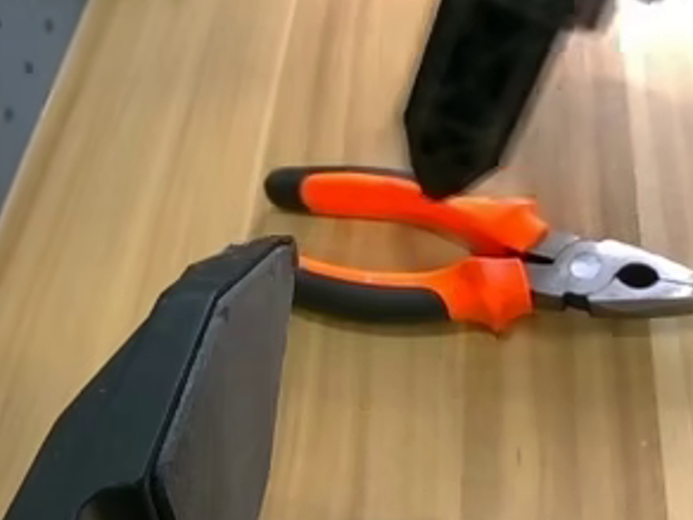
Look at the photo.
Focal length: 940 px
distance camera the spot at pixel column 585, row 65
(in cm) The spot at pixel column 585, row 65 sits about 33.9 cm away.
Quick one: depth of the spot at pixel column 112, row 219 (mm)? It's about 353 mm away.
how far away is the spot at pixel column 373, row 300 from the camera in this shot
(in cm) Maybe 28.7 cm.
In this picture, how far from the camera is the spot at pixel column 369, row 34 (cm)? Maybe 37.8 cm.
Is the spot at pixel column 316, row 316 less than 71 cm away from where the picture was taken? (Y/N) Y.
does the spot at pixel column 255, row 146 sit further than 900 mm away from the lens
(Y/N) N.
